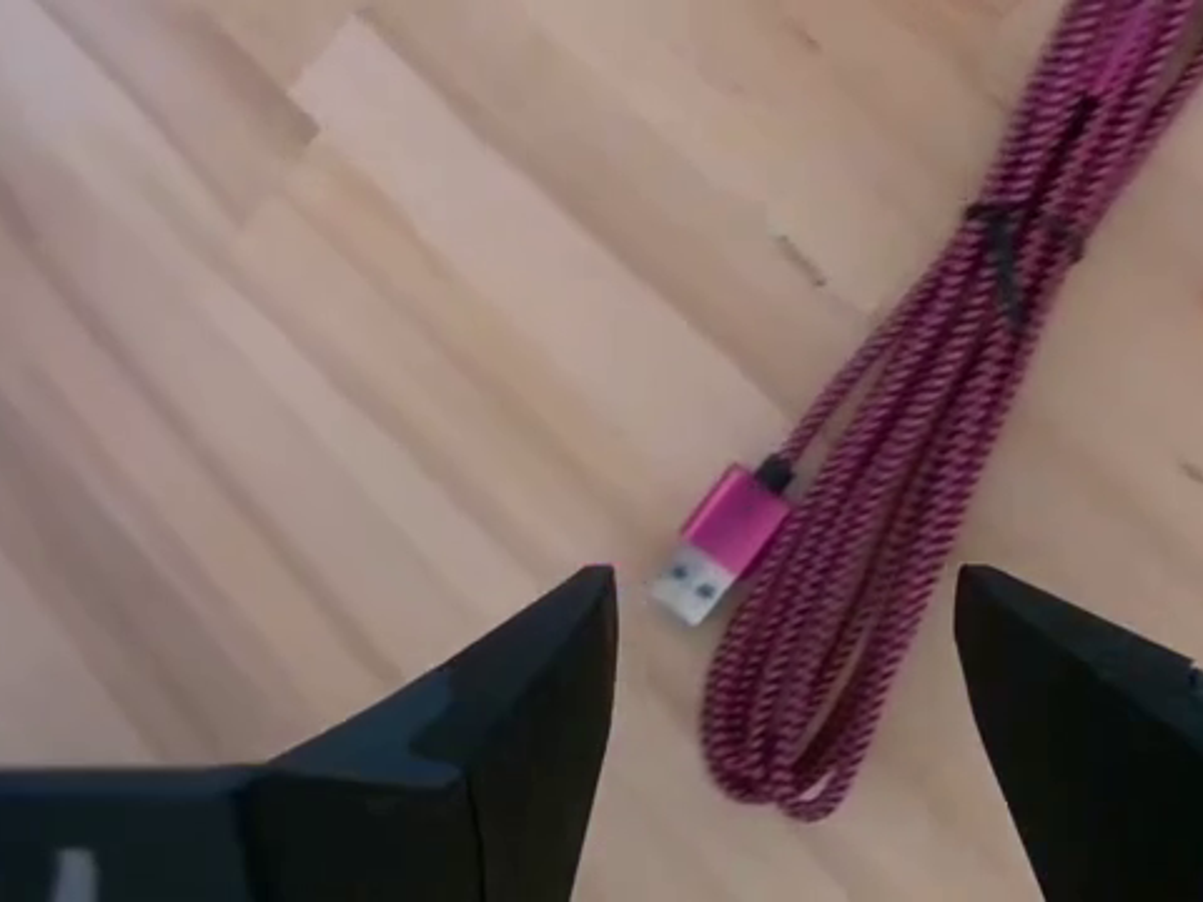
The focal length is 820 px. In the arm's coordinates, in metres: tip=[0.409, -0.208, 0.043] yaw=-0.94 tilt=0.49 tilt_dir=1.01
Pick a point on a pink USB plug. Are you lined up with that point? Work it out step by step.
Pink USB plug: at (735, 522)
Spot straight below the gripper: (819, 579)
Error right in the image ≈ -0.015 m
Error up in the image ≈ 0.010 m
Image right, in the arm's axes = (cos(yaw), sin(yaw)) = (cos(-0.94), sin(-0.94)) = (0.590, -0.808)
Image up, in the arm's axes = (-sin(yaw), cos(yaw)) = (0.808, 0.590)
Move = error right * image right + error up * image up = -0.015 * (0.590, -0.808) + 0.010 * (0.808, 0.590) = (-0.001, 0.018) m
New position = tip + move = (0.409, -0.208) + (-0.001, 0.018) = (0.408, -0.190) m
Length of the move = sqrt((-0.001)^2 + 0.018^2) = 0.018 m
Lined up (within 0.02 m)? 0.018 < 0.02, so yes
